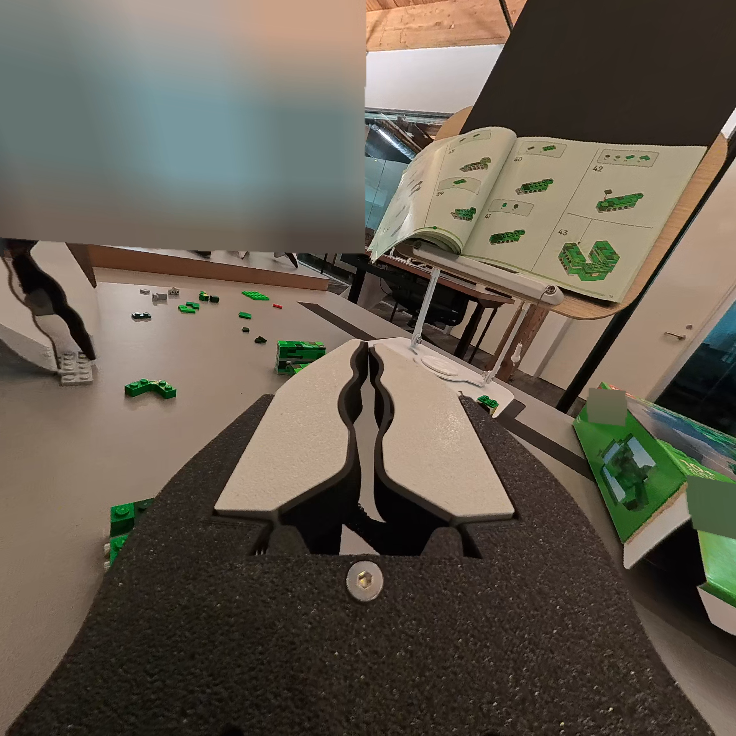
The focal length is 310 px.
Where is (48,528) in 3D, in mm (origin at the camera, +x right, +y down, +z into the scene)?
(-141, 71, 136)

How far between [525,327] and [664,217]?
2154 millimetres

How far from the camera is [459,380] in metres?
0.464

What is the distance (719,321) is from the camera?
2.654 metres

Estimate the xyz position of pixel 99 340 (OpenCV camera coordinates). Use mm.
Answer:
(-240, -24, 276)

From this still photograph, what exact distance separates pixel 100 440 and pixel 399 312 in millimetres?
4270

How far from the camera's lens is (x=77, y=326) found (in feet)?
0.764

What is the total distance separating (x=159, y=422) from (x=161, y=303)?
9.77 inches

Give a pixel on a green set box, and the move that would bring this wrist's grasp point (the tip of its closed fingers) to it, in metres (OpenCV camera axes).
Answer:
(637, 470), offset (0.236, 0.099, 0.128)

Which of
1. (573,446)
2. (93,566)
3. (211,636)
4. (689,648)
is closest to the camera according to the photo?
(211,636)

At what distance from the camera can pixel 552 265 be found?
367mm

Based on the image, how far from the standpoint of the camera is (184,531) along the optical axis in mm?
60

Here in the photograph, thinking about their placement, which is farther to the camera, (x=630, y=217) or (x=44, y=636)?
(x=630, y=217)

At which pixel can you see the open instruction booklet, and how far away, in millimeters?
[538, 207], 385 millimeters

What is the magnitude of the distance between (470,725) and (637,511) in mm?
301

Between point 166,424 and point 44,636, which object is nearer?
point 44,636

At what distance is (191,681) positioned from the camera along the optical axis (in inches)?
1.56

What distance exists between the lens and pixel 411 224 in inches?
15.75

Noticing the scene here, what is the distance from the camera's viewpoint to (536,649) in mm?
43
